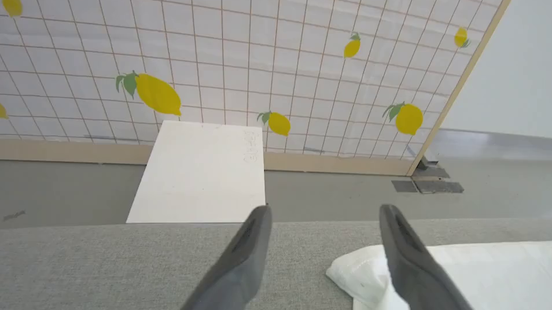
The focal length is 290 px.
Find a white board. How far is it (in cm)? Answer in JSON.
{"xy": [199, 173], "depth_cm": 55.0}
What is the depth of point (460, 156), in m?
1.035
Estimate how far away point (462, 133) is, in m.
1.149
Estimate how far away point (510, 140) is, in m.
1.189
